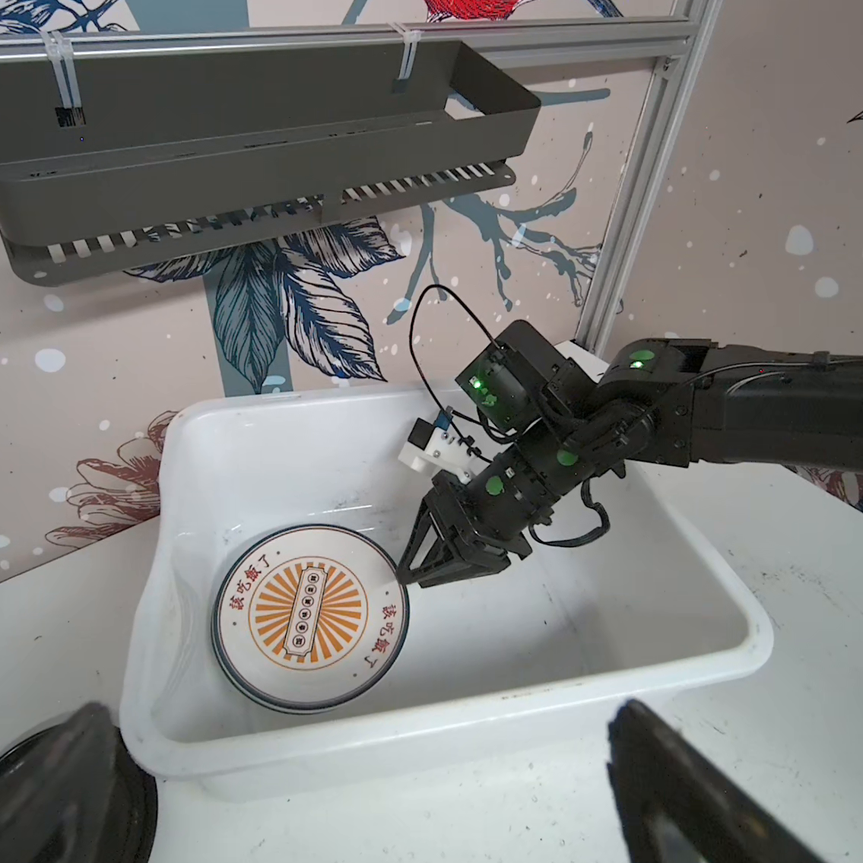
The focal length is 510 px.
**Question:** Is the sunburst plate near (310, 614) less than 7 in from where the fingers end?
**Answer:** No.

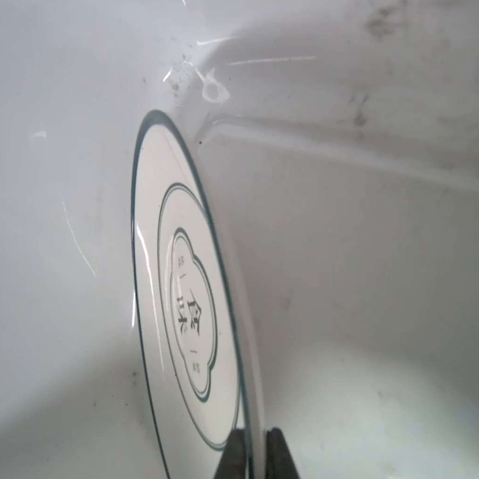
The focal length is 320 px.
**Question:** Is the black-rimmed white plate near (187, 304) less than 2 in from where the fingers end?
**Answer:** No.

